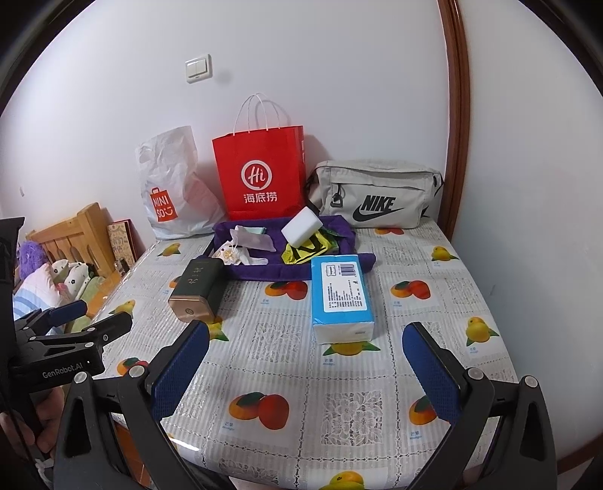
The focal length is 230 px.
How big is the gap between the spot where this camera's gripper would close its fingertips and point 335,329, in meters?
0.208

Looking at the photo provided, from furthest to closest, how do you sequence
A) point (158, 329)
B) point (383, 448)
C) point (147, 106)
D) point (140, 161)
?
point (147, 106) > point (140, 161) > point (158, 329) > point (383, 448)

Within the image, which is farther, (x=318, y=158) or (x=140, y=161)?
(x=318, y=158)

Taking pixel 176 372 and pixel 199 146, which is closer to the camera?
pixel 176 372

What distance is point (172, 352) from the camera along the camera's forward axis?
78 millimetres

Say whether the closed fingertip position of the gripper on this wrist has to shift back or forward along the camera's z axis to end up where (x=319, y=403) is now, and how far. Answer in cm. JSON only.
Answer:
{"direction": "forward", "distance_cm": 13.6}

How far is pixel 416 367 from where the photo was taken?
0.091 meters

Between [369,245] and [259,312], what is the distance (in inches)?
12.43

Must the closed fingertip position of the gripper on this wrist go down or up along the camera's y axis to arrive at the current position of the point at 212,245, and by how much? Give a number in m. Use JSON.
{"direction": "up", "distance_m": 0.064}

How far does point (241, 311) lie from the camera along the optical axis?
41.4 cm

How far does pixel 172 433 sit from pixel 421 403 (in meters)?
0.351

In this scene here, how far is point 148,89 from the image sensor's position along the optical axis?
507mm

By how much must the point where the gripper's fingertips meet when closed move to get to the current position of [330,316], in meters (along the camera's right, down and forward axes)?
(0.033, 0.049, 0.192)

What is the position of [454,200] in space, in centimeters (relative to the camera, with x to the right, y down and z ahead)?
(50.7, -19.2, 66.2)

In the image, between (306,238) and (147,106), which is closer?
(306,238)

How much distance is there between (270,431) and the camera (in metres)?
0.234

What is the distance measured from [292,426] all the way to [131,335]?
36.0 cm

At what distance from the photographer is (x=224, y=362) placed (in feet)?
1.057

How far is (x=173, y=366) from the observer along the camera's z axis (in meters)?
0.072

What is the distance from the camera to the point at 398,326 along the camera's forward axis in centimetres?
35.9

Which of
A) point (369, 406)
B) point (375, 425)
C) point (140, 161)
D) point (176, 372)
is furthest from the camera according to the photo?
point (140, 161)

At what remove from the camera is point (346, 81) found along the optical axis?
0.526 meters

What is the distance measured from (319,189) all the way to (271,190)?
0.433ft

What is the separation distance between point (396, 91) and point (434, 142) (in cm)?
20.6

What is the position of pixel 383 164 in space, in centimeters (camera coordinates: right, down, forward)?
(21.5, -25.8, 59.0)

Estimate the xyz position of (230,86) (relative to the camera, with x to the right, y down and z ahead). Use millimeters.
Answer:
(-231, -514, 538)

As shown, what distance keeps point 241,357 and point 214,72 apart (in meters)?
0.766
